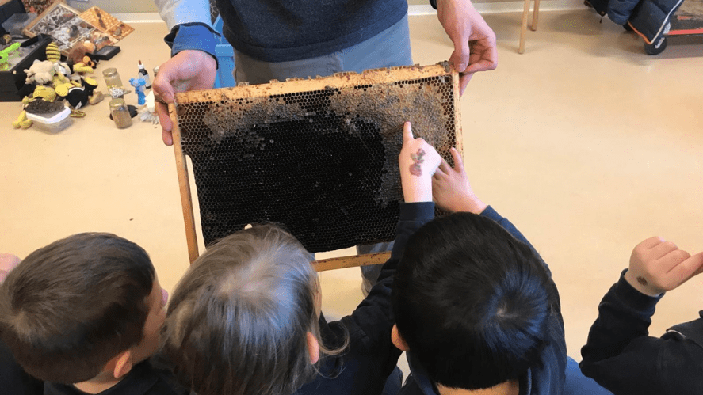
The depth at the capped honey comb located at x=314, y=150 is 88.5cm.
The estimated length of the wooden frame side bar located at x=185, y=187 is 20.1cm.
From where the picture was taken, the wooden frame side bar located at x=185, y=187 is about 86.7cm away.
